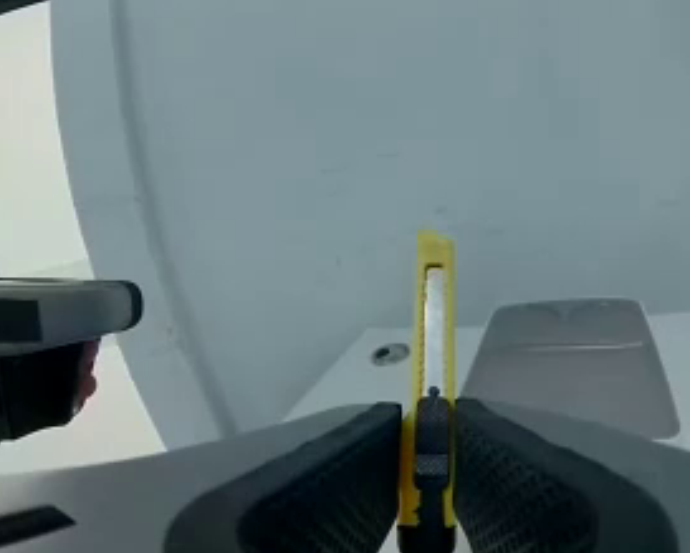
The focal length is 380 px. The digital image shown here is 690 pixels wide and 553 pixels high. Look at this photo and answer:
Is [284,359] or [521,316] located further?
[284,359]

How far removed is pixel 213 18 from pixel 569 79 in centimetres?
78.4

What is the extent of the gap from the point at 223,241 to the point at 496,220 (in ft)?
1.855

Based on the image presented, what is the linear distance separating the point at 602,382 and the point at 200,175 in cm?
66.2

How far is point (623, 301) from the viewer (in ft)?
1.354

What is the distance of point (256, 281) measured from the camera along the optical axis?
2.350ft

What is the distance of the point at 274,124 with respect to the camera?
661 millimetres

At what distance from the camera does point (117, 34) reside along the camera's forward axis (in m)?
0.543

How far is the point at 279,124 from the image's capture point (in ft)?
2.174

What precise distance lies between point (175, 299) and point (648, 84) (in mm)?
983

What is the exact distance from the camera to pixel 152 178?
63.5 centimetres

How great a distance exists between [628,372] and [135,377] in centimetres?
73.3

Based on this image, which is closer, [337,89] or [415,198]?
[337,89]

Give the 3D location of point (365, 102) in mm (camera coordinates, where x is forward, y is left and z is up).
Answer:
(685, -29, 331)

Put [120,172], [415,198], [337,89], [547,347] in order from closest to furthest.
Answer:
1. [547,347]
2. [120,172]
3. [337,89]
4. [415,198]

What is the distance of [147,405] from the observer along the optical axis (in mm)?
677

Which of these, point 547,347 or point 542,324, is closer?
point 547,347

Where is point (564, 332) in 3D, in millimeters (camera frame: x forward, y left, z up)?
(400, -252, -73)

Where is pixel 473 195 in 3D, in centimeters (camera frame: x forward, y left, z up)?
(77.3, -27.4, 17.2)

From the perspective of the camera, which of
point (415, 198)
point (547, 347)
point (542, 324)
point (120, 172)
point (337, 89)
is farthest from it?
point (415, 198)

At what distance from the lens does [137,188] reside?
0.609 metres

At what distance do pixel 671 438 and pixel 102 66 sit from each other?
2.807 ft

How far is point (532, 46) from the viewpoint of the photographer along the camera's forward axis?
28.54 inches
